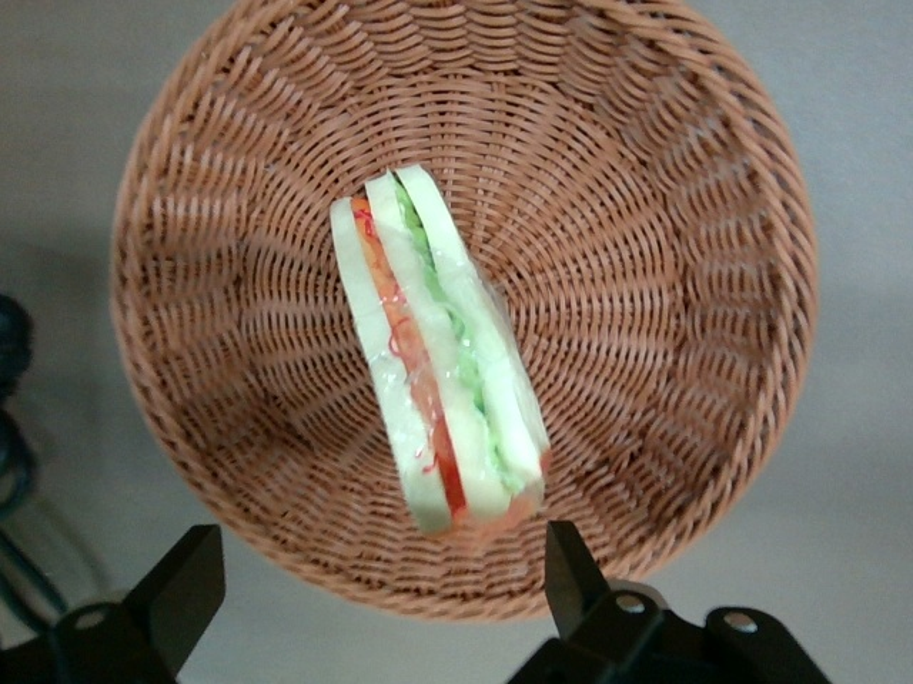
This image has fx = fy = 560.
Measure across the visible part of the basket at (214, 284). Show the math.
Actual span ≈ 29.0 cm
Opposite edges: (111, 310), (815, 310)
Span in pixels = 815 - 111 = 704 px
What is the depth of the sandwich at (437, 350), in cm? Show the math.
Actual span ≈ 5.3 cm
Opposite edges: (370, 371), (509, 330)
Span in pixels = sqrt((509 - 370)^2 + (371 - 330)^2) = 145 px
Depth = focal length * actual span / span in pixels = 560 * 5.3 / 145 = 20.5 cm
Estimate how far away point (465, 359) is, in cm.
19.2
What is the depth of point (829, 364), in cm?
27.1
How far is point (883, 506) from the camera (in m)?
0.290
